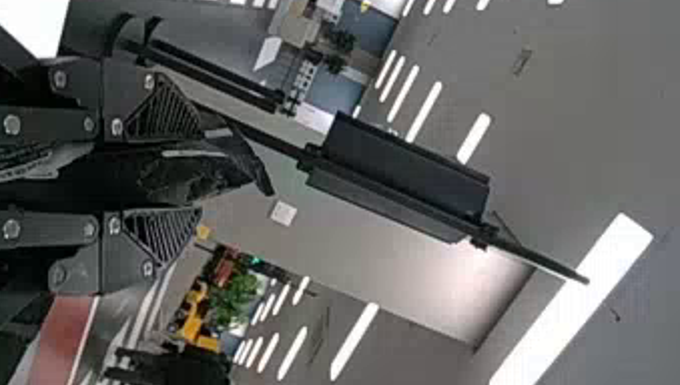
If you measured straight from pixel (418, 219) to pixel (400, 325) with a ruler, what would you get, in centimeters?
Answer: 270.1 centimeters
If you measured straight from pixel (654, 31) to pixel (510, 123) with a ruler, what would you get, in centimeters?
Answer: 135.6 centimeters
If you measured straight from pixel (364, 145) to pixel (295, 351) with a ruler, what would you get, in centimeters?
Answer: 603.7 centimeters
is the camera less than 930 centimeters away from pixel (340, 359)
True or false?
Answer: True
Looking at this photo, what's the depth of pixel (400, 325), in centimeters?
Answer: 417.2 centimeters
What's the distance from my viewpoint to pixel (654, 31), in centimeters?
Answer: 245.3 centimeters
